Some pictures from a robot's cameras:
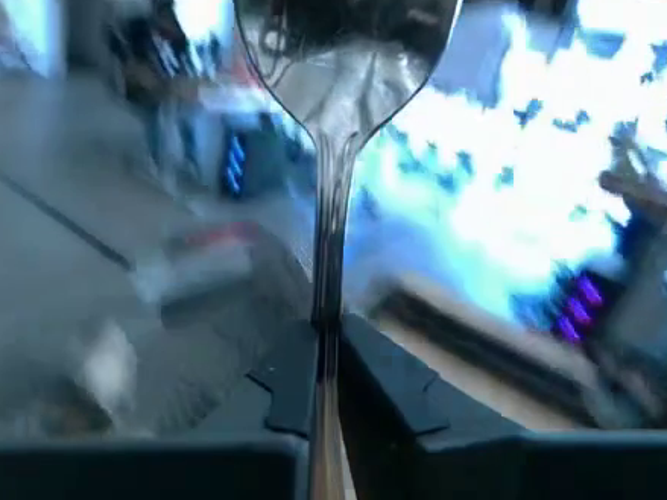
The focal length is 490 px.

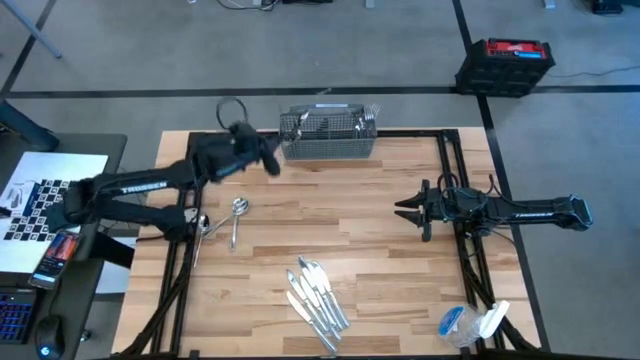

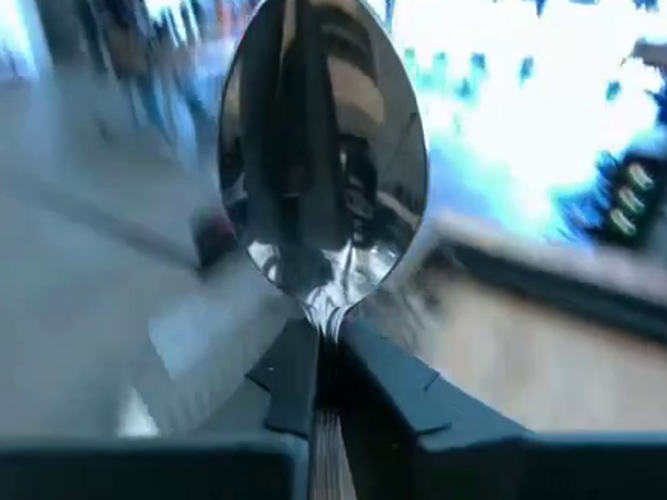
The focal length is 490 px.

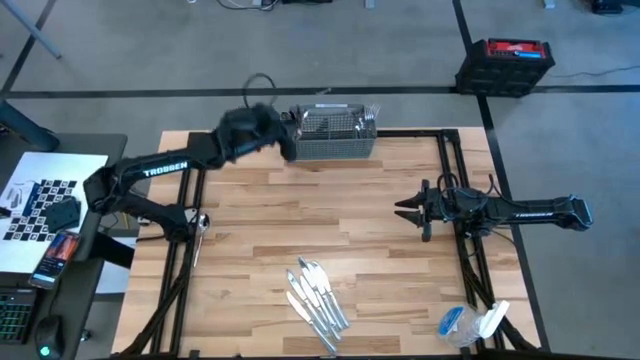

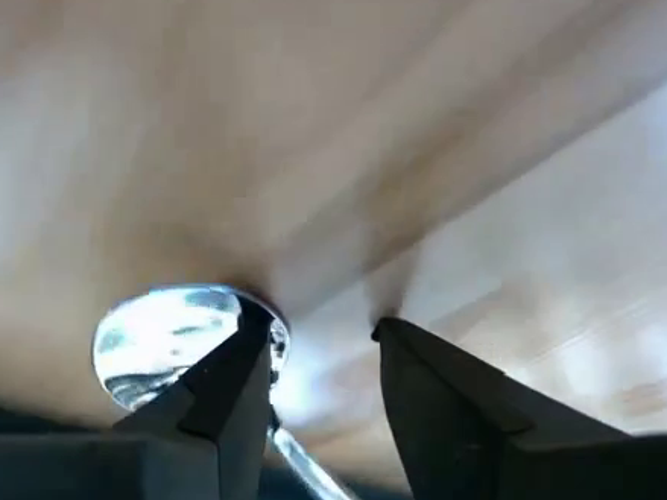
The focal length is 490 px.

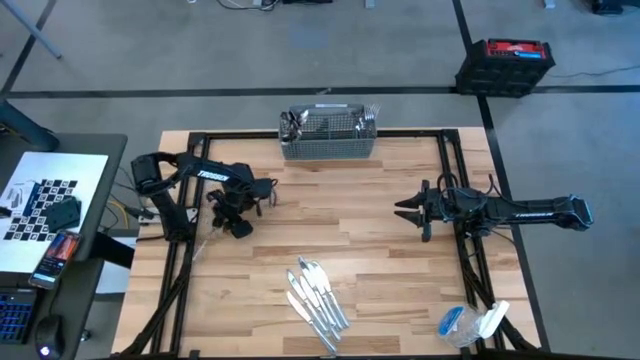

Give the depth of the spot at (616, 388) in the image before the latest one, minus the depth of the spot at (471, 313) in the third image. -48 cm
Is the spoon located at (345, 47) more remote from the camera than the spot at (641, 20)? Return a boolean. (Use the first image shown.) false
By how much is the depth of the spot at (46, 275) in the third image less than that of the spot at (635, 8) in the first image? 69 cm
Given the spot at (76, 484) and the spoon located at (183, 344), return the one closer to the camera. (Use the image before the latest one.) the spot at (76, 484)
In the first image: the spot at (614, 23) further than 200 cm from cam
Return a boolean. true
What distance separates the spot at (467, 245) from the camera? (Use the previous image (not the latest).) approx. 9 cm
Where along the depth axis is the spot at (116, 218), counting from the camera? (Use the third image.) approx. 248 cm
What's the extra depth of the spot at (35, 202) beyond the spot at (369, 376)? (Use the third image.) approx. 249 cm
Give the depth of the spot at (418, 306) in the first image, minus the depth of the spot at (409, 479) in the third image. 73 cm
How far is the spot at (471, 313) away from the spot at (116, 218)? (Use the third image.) approx. 228 cm
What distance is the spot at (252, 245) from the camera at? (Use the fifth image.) approx. 9 cm
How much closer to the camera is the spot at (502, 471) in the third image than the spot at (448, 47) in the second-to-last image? 2 cm
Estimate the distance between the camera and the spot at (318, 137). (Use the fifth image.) approx. 7 cm
